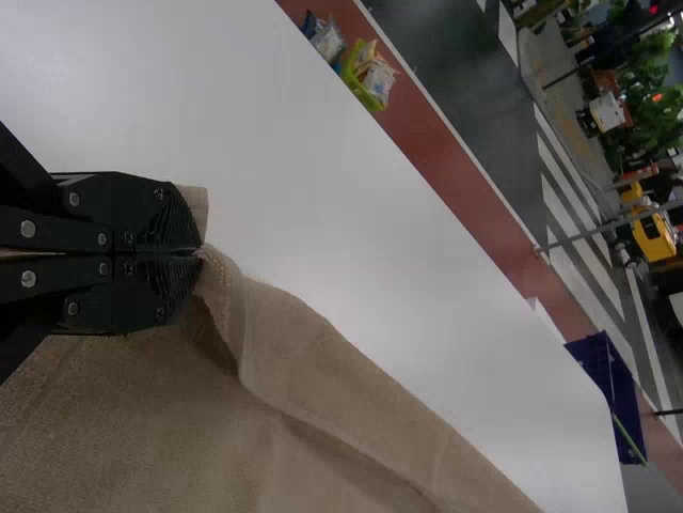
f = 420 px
Is the spot at column 619, row 216 more remote from the camera than the spot at column 597, row 370? (Y/N)
Answer: Y.
Who's farther from the camera here, the spot at column 307, row 429 or the spot at column 382, row 310?
Answer: The spot at column 382, row 310.
Distance from camera to the spot at column 415, row 124: does it exceed 20 feet? (Y/N)
Answer: N.
